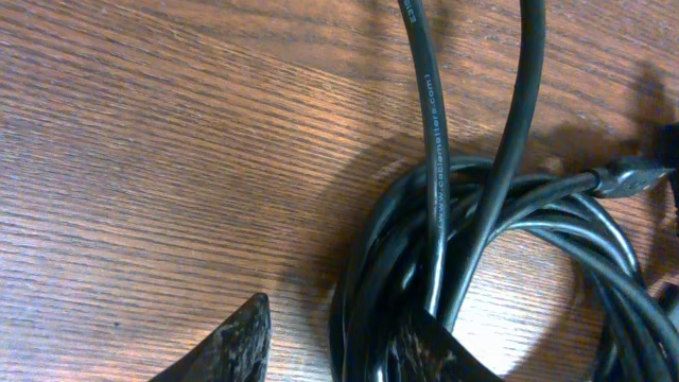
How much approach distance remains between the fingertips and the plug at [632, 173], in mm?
29 mm
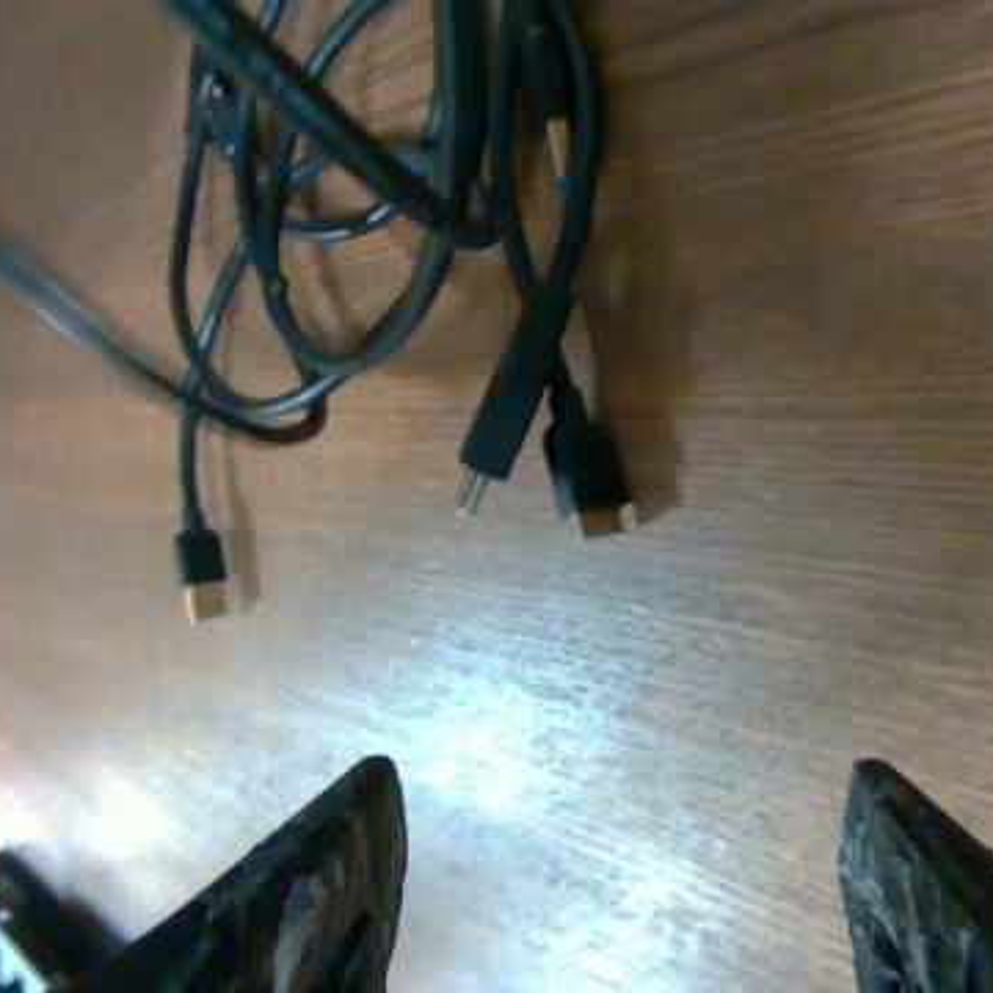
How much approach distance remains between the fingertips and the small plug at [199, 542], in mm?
214 mm
